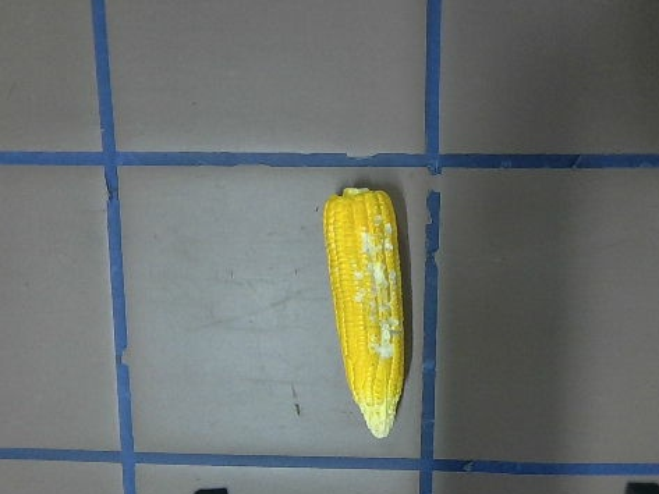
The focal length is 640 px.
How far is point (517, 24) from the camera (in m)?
0.45
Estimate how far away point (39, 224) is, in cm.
49.1
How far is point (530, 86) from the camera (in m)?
0.46
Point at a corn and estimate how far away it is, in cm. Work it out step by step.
Location: (360, 217)
Edges: (356, 189), (381, 438)
Span in the image = sqrt((381 - 356)**2 + (438 - 189)**2) = 250 px
Real span ~ 19.1 cm
Distance from the camera = focal length * real span / span in the image = 640 * 19.1 / 250 = 48.9 cm
